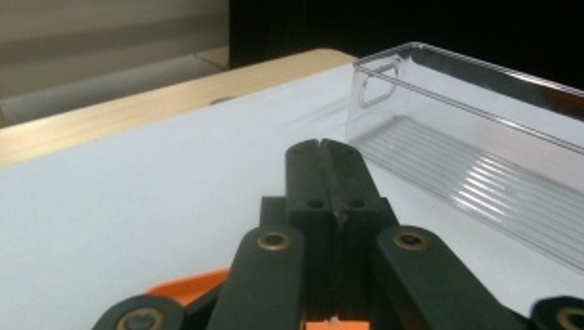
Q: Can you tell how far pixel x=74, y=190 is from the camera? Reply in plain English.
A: The picture puts pixel x=74, y=190 at a depth of 271mm.
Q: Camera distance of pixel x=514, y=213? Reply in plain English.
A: Pixel x=514, y=213 has a depth from the camera of 284mm.
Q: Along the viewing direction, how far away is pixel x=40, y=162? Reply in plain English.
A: Pixel x=40, y=162 sits 292mm from the camera.
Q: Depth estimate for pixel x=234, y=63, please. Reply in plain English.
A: Pixel x=234, y=63 sits 1453mm from the camera.
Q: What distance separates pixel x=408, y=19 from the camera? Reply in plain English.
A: The range from the camera to pixel x=408, y=19 is 1067mm.
